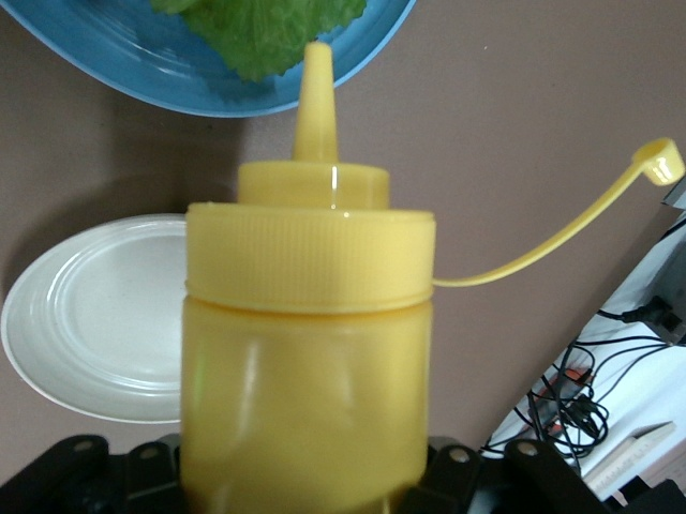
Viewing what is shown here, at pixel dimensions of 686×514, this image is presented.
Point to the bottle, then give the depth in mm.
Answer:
[309, 353], 77 mm

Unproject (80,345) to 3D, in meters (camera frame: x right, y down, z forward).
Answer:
(-0.188, 0.061, 0.291)

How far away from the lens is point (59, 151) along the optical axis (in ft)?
0.711

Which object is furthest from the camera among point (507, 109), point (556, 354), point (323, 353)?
point (556, 354)

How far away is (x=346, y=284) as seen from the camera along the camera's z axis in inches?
3.04

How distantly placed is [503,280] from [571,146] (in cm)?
13.7

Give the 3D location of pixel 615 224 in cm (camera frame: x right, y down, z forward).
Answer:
(26.4, -3.4, 40.2)

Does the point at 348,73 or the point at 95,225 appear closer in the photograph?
the point at 348,73

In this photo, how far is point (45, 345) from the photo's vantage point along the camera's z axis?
0.900 feet

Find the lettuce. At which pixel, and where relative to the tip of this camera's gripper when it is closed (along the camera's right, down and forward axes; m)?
(263, 21), offset (-0.025, -0.163, 0.016)

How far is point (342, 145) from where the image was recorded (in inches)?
10.39

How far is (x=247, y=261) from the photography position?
7.7 centimetres

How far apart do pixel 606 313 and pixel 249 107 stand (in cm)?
48.7

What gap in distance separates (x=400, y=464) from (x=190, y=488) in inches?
1.85

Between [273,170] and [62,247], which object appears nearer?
[273,170]

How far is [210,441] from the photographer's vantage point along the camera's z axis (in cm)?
8.5

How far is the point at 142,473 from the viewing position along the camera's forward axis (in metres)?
0.100

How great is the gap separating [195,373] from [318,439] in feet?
0.094

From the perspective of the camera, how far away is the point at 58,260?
23.6 cm
